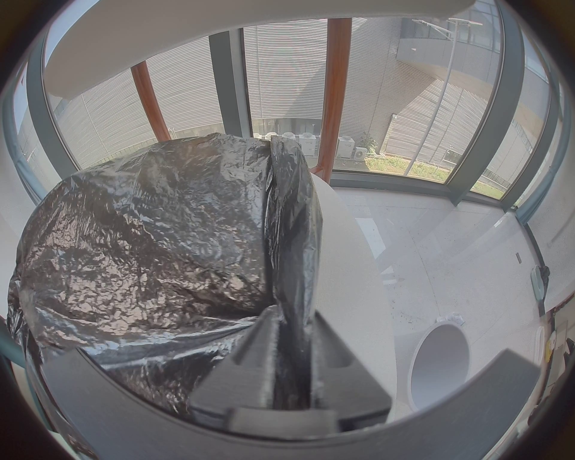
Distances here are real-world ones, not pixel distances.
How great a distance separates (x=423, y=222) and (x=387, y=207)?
25.6 cm

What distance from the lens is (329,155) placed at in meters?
0.225

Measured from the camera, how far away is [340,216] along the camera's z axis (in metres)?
0.145

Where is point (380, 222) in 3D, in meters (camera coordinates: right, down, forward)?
(0.484, -0.043, 0.734)

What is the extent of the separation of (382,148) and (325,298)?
92.0 cm

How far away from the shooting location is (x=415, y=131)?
599mm

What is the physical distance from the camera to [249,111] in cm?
55.1

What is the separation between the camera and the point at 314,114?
0.588m

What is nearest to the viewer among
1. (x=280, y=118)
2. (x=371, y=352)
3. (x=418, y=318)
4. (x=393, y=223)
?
(x=371, y=352)

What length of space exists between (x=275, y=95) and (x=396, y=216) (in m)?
0.851

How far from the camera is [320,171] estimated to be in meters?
0.256

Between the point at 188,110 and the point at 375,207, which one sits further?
the point at 375,207

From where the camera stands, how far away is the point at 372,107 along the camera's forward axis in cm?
53.9

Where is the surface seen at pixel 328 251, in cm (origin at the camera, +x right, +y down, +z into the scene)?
(3.3, 1.6, 11.9)

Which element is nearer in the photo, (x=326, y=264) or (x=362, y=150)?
(x=326, y=264)

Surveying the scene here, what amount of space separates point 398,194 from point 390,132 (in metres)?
0.392

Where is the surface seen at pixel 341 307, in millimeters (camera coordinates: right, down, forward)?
(37, 52, 95)

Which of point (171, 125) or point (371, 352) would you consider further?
point (171, 125)

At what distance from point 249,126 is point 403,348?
3.512 feet

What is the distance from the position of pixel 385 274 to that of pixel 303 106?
78.9 centimetres

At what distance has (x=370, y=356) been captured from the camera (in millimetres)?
78

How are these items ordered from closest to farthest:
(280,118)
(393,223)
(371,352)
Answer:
(371,352), (280,118), (393,223)

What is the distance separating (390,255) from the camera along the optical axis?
0.619 meters
